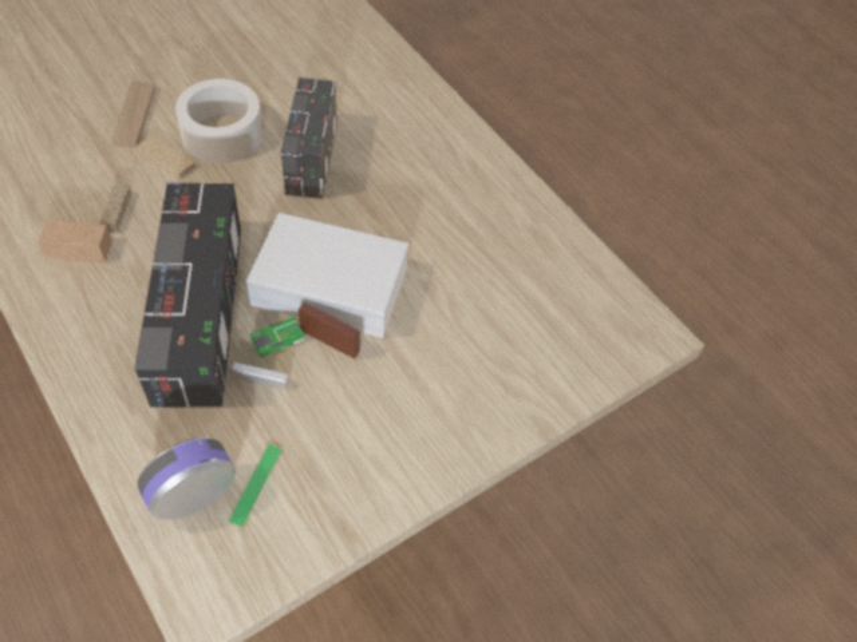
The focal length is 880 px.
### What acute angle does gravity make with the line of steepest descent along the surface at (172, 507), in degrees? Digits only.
0

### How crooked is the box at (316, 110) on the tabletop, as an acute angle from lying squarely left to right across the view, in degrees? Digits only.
86

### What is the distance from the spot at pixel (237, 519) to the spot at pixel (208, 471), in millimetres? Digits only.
73

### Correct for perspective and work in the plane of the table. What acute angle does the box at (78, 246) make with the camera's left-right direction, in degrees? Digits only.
3

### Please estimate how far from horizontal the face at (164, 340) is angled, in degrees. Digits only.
0

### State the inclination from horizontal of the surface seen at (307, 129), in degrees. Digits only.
0

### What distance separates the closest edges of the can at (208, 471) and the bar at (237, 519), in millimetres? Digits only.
16

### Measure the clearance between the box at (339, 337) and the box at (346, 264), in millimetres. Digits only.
6

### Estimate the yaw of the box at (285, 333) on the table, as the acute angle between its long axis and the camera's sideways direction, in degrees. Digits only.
29

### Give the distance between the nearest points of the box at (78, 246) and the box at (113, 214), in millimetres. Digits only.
12

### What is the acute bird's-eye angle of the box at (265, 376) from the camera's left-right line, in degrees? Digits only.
12

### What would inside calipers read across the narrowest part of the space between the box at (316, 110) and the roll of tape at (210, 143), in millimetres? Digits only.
46

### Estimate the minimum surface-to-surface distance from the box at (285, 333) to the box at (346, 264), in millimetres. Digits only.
10

